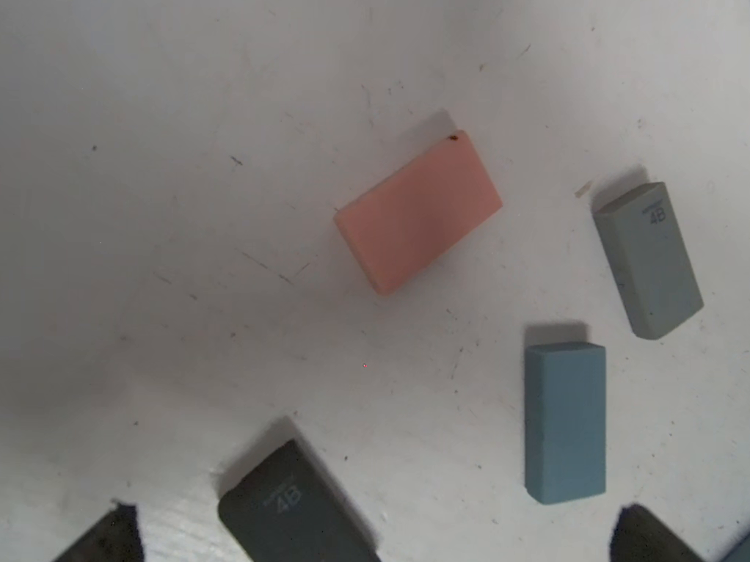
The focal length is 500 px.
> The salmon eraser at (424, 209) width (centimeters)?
About 2.5 cm.
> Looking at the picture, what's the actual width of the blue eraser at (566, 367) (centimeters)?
About 2.6 cm.
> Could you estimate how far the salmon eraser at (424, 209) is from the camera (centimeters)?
About 13.9 cm.
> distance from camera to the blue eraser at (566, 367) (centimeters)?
About 15.4 cm.
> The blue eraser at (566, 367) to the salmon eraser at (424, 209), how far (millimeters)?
About 66 mm.
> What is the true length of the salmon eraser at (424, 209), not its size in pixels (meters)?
About 0.045 m.
